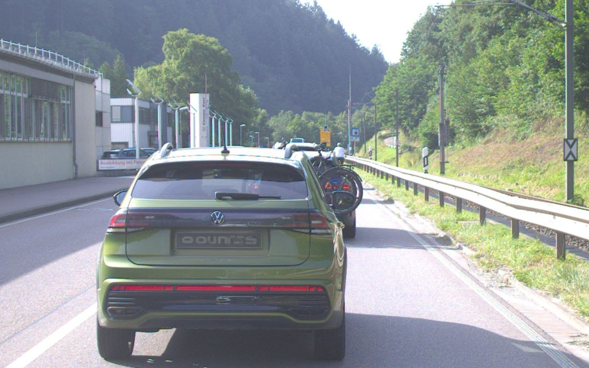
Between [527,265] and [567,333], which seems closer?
[567,333]

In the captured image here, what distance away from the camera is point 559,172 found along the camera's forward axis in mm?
68575

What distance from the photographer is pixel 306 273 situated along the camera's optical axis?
31.5 ft

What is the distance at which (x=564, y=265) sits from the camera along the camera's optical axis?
684 inches

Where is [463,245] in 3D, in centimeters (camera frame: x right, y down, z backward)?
(263, 96, -2357)

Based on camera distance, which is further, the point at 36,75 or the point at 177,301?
the point at 36,75

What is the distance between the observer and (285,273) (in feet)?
31.4

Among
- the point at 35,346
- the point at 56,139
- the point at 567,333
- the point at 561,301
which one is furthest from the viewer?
the point at 56,139

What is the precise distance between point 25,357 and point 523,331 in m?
4.15

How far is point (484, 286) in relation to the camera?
55.2ft

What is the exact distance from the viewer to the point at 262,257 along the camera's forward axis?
958 centimetres

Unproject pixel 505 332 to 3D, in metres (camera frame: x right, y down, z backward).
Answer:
(1.76, 1.23, -12.60)

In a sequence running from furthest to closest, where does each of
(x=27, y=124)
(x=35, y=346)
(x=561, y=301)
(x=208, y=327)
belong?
(x=27, y=124) → (x=561, y=301) → (x=35, y=346) → (x=208, y=327)

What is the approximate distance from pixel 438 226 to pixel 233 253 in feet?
63.3

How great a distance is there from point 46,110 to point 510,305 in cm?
3795

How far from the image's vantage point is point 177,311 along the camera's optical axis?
9.54 meters

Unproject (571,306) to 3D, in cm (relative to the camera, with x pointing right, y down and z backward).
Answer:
(257, 113, -1402)

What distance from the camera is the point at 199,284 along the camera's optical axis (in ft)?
31.3

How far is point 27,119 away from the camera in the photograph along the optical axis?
155 ft

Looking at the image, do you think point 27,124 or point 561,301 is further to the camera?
point 27,124

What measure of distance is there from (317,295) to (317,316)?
14 cm

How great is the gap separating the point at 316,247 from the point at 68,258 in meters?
11.1

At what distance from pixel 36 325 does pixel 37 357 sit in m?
2.09
